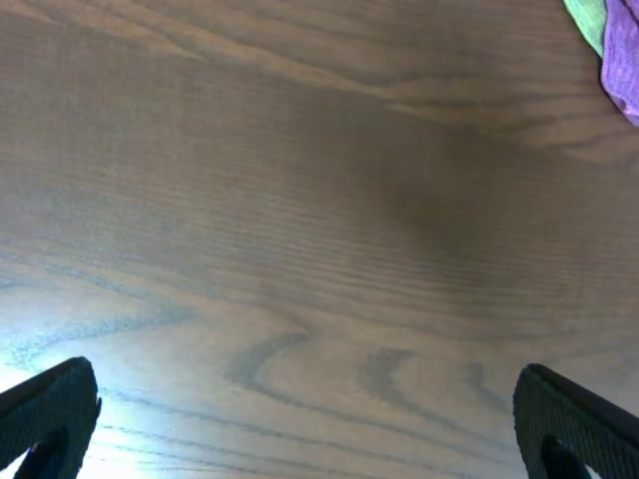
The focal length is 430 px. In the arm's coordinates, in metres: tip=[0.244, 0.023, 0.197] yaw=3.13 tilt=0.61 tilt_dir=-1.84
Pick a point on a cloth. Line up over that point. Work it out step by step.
Cloth: pixel (590, 27)
Going straight down, the gripper lands at: (248, 336)
Error right in the image ≈ 0.284 m
Error up in the image ≈ 0.257 m
Image right, in the arm's axes = (cos(yaw), sin(yaw)) = (cos(3.13), sin(3.13)) = (-1.000, 0.012)
Image up, in the arm's axes = (-sin(yaw), cos(yaw)) = (-0.012, -1.000)
Move = error right · image right + error up · image up = 0.284 · (-1.000, 0.012) + 0.257 · (-0.012, -1.000) = (-0.287, -0.254) m
Target = tip + move = (0.244, 0.023) + (-0.287, -0.254) = (-0.043, -0.231) m
Distance to move = √((-0.287)² + (-0.254)²) = 0.383 m
Lined up before the move (within 0.02 m)? 0.383 ≥ 0.02, so no
